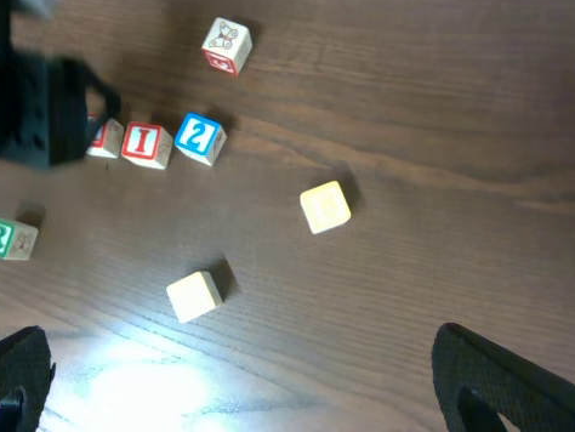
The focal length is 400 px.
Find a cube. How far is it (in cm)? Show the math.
Location: (324, 203)
Endpoints: (318, 187), (333, 227)
Size in pixels = sqrt((333 - 318)^2 + (227 - 187)^2) = 43 px
Physical size ≈ 3.1 cm
Distance = focal length * physical size / size in pixels = 400 * 3.1 / 43 = 28.8 cm
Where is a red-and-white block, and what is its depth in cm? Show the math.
Location: (148, 142)
Endpoints: (125, 139), (170, 150)
Size in pixels = sqrt((170 - 125)^2 + (150 - 139)^2) = 46 px
Physical size ≈ 3.8 cm
Distance = focal length * physical size / size in pixels = 400 * 3.8 / 46 = 33.0 cm
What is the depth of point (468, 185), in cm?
30.3
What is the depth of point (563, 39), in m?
0.31
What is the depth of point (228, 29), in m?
0.32
